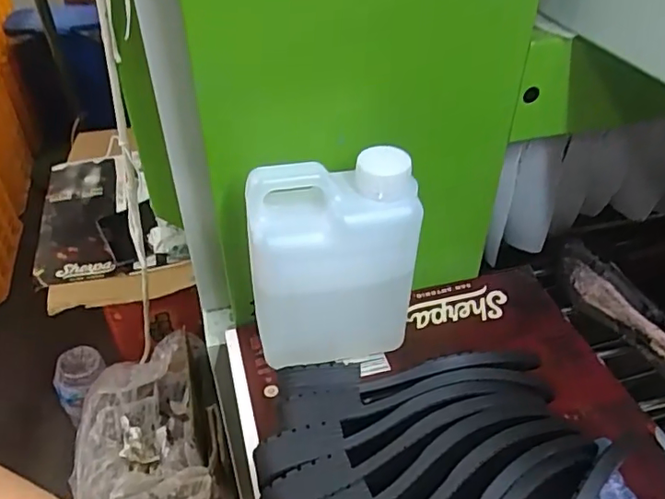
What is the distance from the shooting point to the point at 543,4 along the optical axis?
46.3cm

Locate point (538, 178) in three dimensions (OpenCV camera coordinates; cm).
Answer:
(20.9, -7.2, 57.2)

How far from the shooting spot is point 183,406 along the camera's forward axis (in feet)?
4.196

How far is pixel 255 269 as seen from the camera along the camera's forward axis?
0.430 meters

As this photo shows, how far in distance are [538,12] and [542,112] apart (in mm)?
81

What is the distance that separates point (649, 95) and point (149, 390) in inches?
41.12

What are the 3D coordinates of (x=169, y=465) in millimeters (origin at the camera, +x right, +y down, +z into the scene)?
(-320, 423, 1105)

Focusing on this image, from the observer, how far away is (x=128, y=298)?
1.119 m

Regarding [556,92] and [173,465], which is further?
[173,465]

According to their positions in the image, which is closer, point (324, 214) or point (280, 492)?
point (280, 492)

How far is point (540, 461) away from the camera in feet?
1.166

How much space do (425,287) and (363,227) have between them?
0.681 ft

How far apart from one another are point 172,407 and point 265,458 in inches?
38.05

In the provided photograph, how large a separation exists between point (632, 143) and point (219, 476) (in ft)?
2.715

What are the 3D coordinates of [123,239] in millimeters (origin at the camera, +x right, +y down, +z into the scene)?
(-482, -22, 1305)

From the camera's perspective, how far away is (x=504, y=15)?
0.454 m

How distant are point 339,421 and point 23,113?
2552 millimetres

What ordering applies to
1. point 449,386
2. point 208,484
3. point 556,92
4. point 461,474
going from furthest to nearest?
point 208,484
point 556,92
point 449,386
point 461,474

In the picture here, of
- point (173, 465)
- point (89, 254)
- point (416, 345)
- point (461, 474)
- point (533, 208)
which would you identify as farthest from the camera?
point (89, 254)

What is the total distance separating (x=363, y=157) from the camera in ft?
1.363

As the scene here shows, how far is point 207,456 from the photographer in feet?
3.422

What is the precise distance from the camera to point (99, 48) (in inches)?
98.63

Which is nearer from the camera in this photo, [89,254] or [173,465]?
[173,465]
